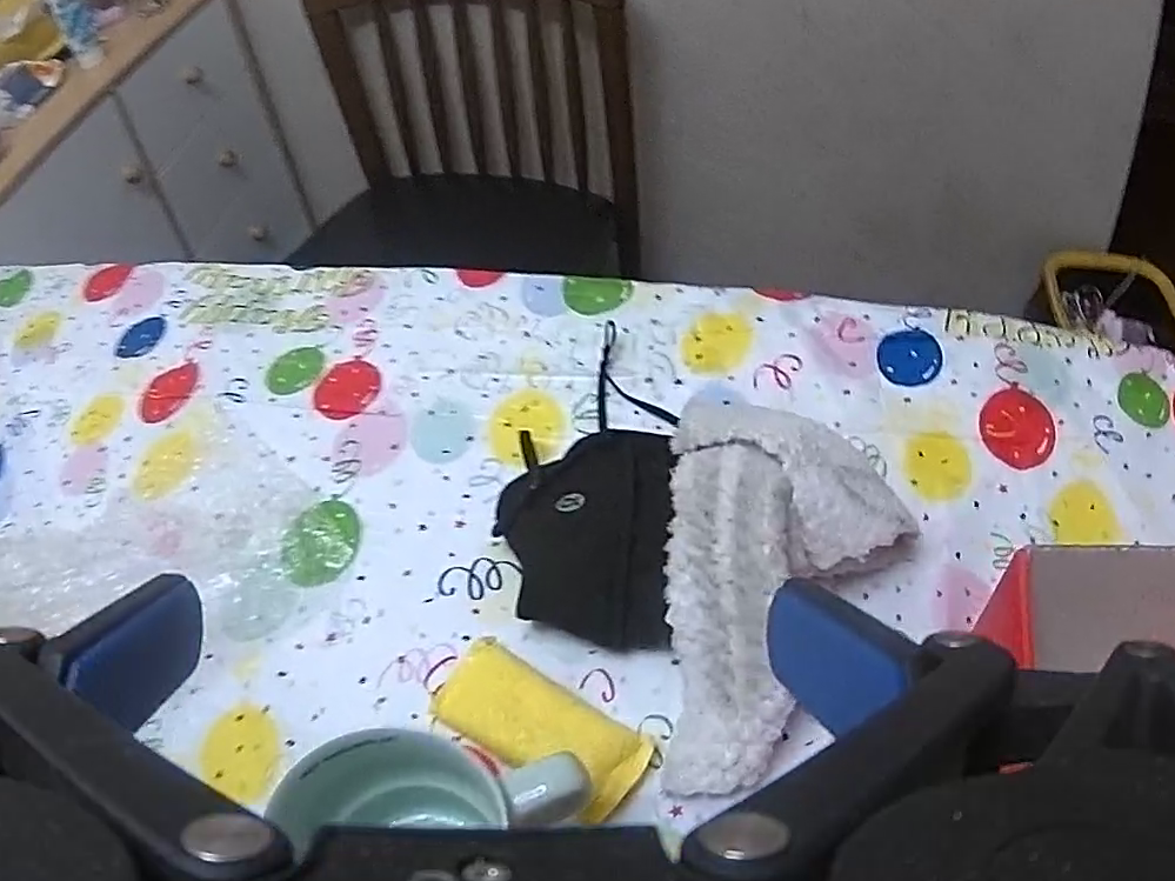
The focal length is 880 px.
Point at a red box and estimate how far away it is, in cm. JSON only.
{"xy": [1009, 615], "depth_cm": 24.2}
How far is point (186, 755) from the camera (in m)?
0.363
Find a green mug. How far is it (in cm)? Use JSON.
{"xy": [392, 786], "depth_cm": 30.4}
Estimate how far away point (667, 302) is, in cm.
51.0
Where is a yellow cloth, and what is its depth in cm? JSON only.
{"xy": [545, 715], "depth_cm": 33.8}
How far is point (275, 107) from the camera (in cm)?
127.9
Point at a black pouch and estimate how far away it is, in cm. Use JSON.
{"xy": [603, 533], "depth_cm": 38.4}
